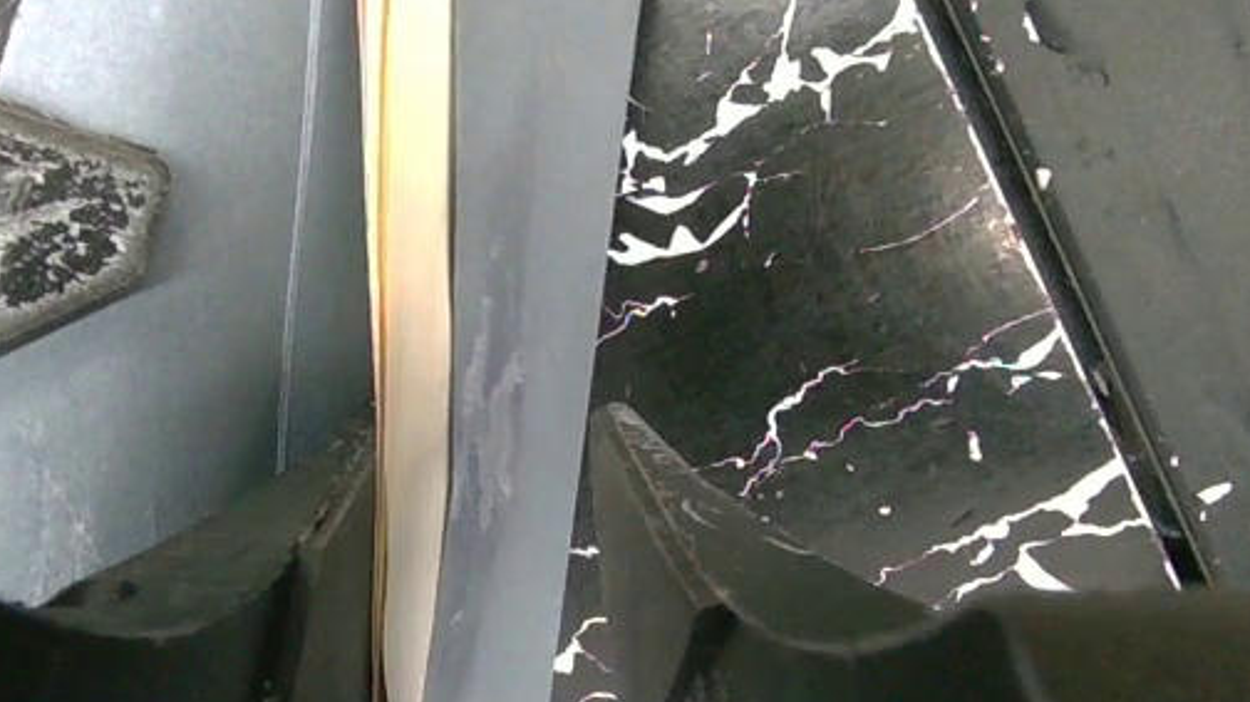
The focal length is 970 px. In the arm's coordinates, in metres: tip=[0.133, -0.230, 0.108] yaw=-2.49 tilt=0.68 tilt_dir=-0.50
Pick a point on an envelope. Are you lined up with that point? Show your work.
Envelope: at (189, 6)
Where the gripper would land if it went straight down: (624, 286)
Gap right in the image: about -0.019 m
Gap up in the image: about 0.061 m
Image right, in the arm's axes = (cos(yaw), sin(yaw)) = (cos(-2.49), sin(-2.49)) = (-0.795, -0.606)
Image up, in the arm's axes = (-sin(yaw), cos(yaw)) = (0.606, -0.795)
Move = gap right * image right + gap up * image up = -0.019 * (-0.795, -0.606) + 0.061 * (0.606, -0.795) = (0.052, -0.037) m
New position = tip + move = (0.133, -0.230) + (0.052, -0.037) = (0.185, -0.267) m
Distance to move = sqrt(0.052^2 + (-0.037)^2) = 0.064 m
Lined up (within 0.02 m)? 0.064 >= 0.02, so no
